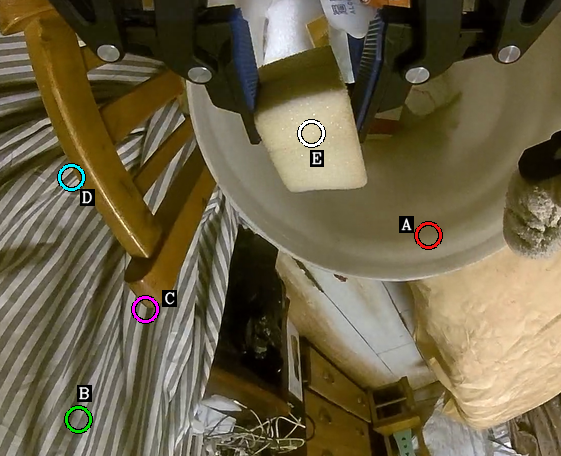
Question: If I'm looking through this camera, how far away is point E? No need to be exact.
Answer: 10 cm

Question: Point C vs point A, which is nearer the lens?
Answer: point A

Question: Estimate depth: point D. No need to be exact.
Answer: 40 cm

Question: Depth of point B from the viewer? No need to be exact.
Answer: 29 cm

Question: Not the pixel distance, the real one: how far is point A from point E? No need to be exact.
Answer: 15 cm

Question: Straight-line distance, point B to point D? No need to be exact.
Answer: 35 cm

